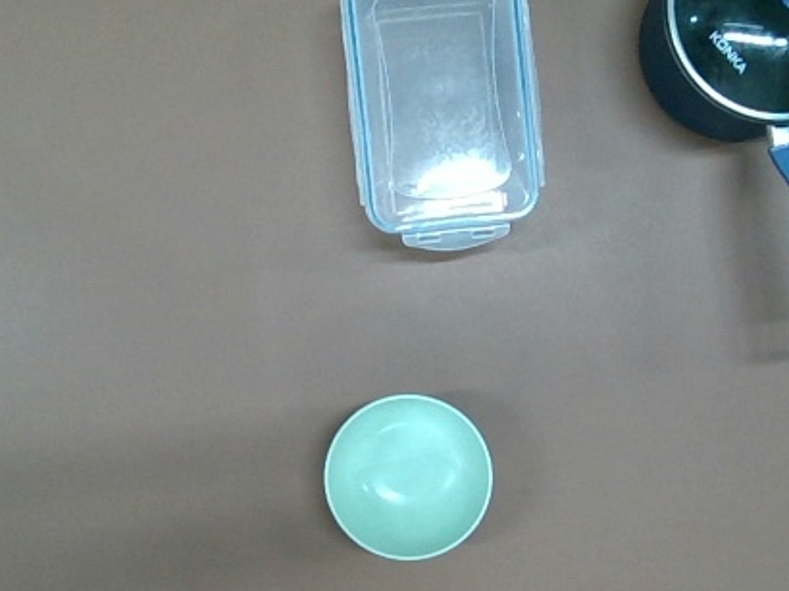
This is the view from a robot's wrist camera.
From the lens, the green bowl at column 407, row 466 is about 63 centimeters away.
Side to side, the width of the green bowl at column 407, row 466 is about 14 centimeters.
